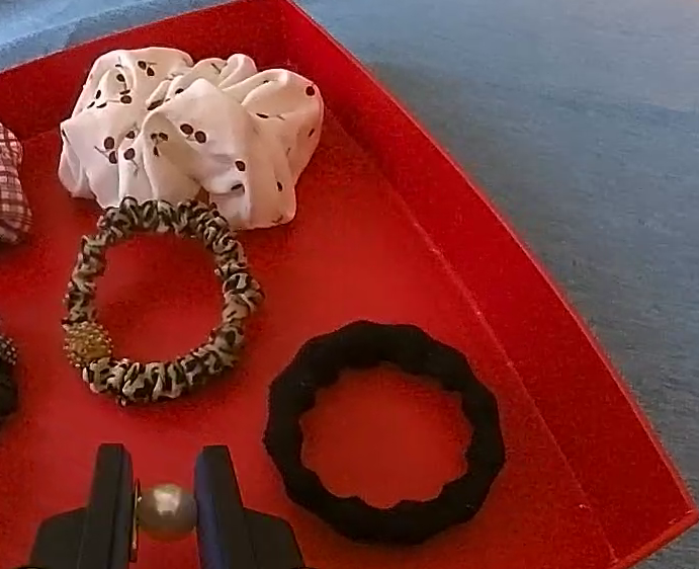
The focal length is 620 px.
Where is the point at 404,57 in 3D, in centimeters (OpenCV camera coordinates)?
(2.9, -10.1, 26.9)

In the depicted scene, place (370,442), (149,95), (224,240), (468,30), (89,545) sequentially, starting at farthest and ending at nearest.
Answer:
(468,30)
(149,95)
(224,240)
(370,442)
(89,545)

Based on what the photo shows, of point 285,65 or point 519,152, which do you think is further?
point 285,65

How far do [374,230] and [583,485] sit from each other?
0.097 m

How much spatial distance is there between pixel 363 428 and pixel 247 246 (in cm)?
7.0

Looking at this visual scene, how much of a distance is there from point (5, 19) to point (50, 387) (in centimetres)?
28.1

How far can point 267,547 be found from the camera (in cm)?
9.0

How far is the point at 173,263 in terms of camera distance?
0.598 ft

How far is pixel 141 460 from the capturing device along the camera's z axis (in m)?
0.142

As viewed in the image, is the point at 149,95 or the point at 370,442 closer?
the point at 370,442

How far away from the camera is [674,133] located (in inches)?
9.14

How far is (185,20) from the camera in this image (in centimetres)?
22.6

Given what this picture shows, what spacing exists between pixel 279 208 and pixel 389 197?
0.123 feet

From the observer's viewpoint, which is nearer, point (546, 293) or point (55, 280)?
point (546, 293)

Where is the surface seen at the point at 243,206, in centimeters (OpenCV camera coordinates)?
(-3.0, -2.2, 17.6)

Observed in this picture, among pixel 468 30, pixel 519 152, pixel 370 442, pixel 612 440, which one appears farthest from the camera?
pixel 468 30

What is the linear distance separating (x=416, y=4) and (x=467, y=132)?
12.0 cm

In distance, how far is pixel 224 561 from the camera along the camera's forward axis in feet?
0.274

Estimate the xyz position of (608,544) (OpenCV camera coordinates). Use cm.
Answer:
(6.5, 5.7, 12.8)

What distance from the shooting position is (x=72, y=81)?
220 millimetres

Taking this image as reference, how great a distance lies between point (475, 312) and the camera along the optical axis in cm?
17.1

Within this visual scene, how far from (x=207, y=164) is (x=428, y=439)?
3.76 inches

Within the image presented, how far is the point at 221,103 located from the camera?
6.54 inches
